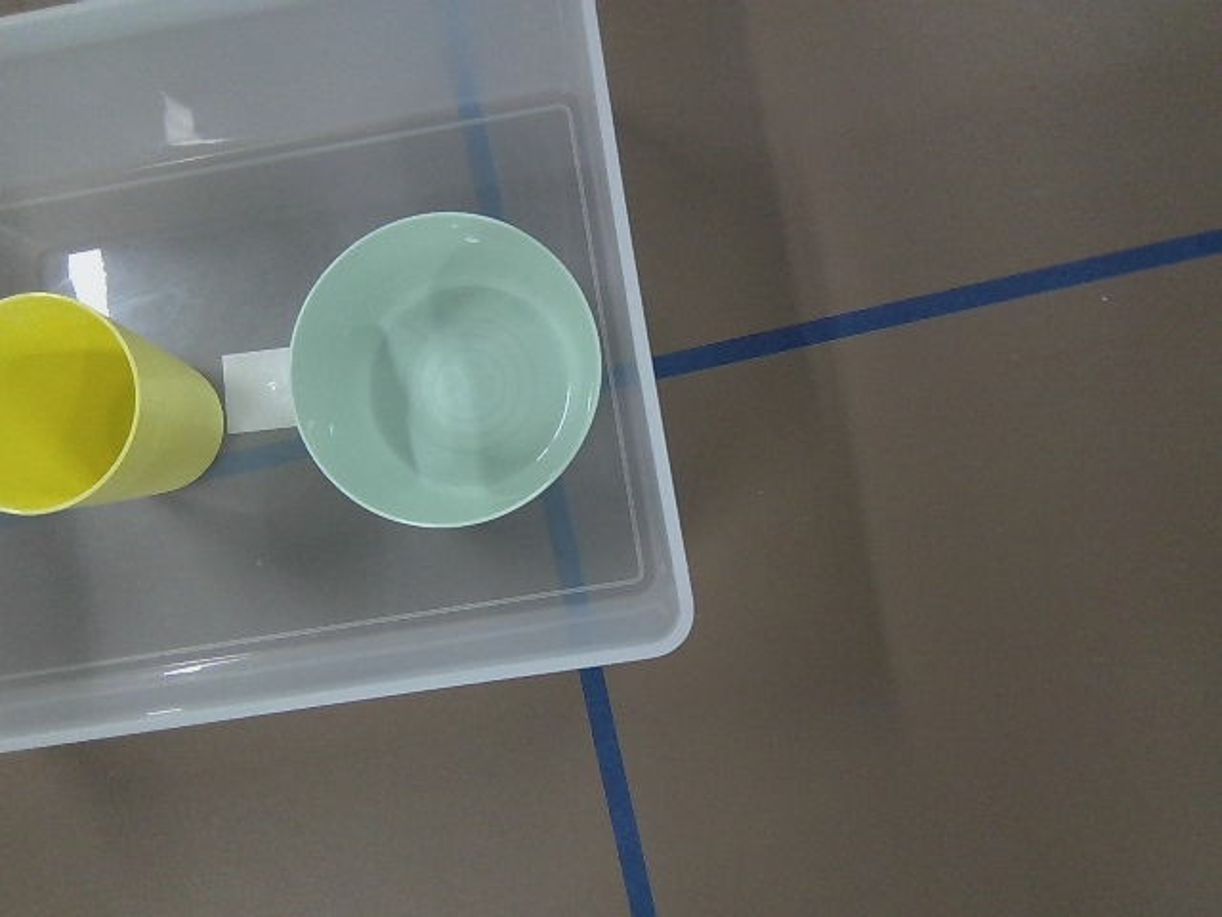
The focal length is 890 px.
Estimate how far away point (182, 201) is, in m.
0.392
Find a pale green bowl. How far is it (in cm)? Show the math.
Position in the image: (447, 358)
Endpoints: (419, 217), (473, 522)
Size in pixels = √((473 − 419)² + (522 − 217)²) = 310 px
Actual size ≈ 11.9 cm
Depth = focal length × actual size ÷ size in pixels = 890 × 11.9 ÷ 310 = 34.2 cm
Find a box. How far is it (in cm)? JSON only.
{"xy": [197, 151], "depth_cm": 39.1}
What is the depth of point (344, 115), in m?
0.385
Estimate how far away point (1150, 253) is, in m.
0.369
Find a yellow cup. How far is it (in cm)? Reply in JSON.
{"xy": [107, 421], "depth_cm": 38.2}
